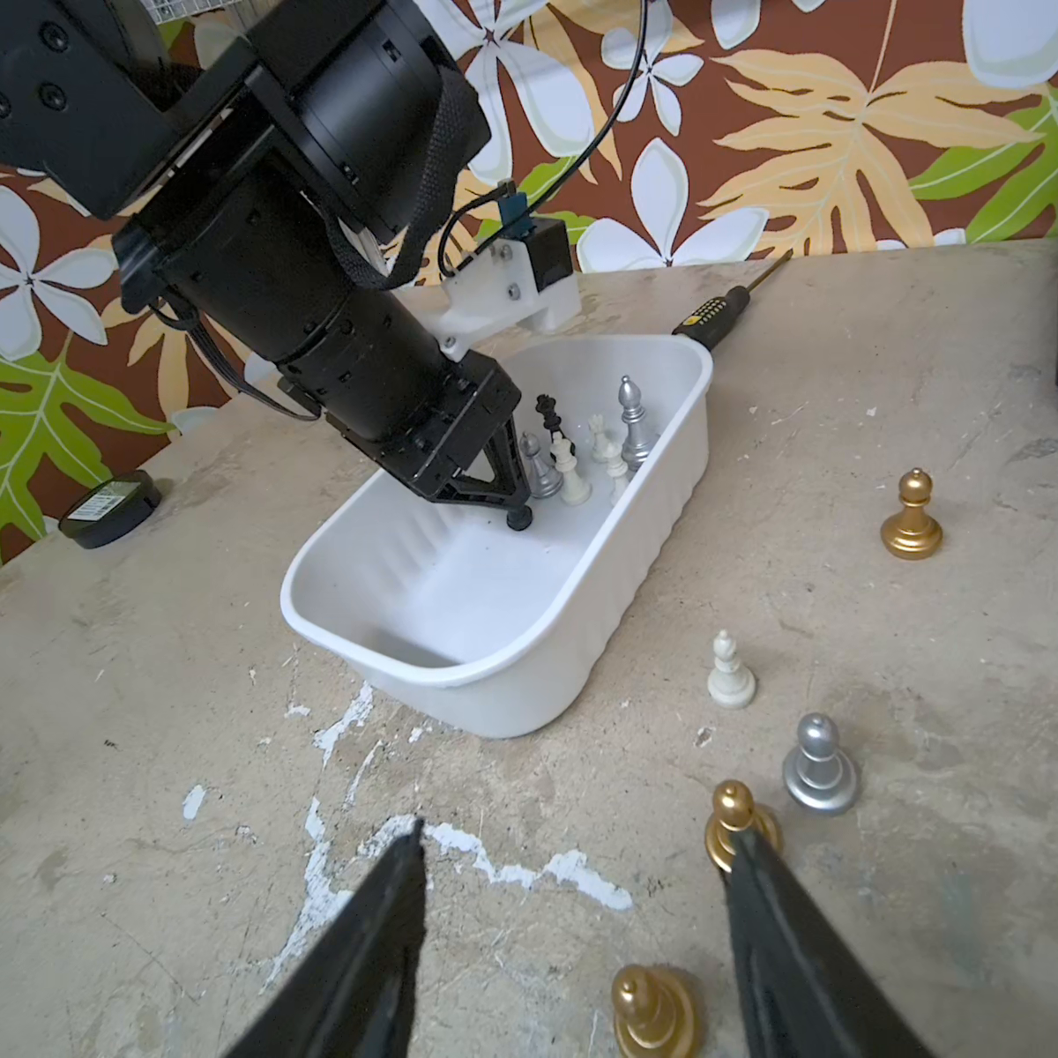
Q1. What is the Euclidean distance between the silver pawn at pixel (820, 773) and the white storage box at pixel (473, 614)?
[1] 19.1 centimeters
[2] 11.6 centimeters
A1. [1]

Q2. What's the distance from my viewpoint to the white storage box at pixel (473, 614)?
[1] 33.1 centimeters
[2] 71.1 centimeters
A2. [1]

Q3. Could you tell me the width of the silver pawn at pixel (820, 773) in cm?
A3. 2.4 centimeters.

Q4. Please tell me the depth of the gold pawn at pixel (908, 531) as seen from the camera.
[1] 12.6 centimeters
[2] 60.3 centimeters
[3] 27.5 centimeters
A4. [3]

